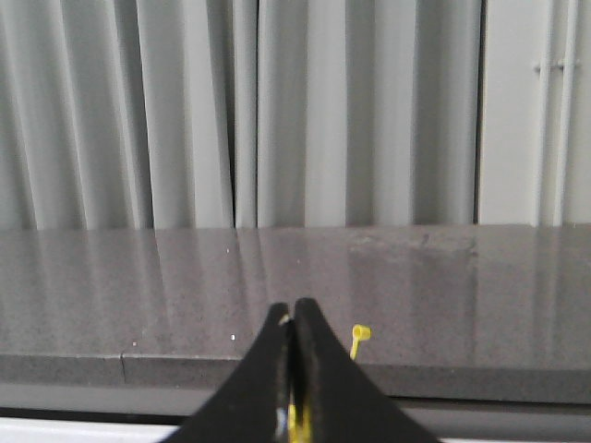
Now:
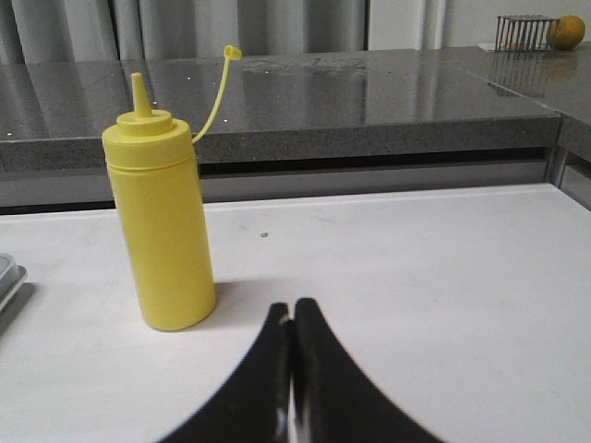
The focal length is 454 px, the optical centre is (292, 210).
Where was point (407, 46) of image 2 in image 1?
[523, 219]
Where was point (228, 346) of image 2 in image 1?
out of view
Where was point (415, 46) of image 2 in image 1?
[531, 220]
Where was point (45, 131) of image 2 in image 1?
[166, 342]
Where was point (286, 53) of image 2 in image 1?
[392, 223]
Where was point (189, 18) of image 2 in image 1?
[300, 190]
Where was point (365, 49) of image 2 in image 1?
[475, 219]
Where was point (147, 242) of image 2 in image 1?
out of view
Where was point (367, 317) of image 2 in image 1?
out of view
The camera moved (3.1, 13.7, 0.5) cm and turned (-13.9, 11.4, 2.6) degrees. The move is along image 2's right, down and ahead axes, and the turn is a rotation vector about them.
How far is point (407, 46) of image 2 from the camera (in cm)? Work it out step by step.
Same point in image 1: (523, 219)
Lens distortion: small
With the camera's turn undone = (523, 219) rotated by (13.9, -11.4, -2.6) degrees = (420, 102)
Shift in y = 102 - 46 = 56 px
Pixels from centre = 102 - 210 = -108 px
Depth = (focal length × move down - pixels from centre × move ahead) / shift = (454 × 13.7 - (-108) × 0.5) / 56 = (6219.8 - (-54)) / 56 = 6273.8 / 56 = 112.0 cm
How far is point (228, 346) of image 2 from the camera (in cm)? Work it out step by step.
Same point in image 1: out of view, so can't triangulate
Estimated depth ≈ 36.5 cm
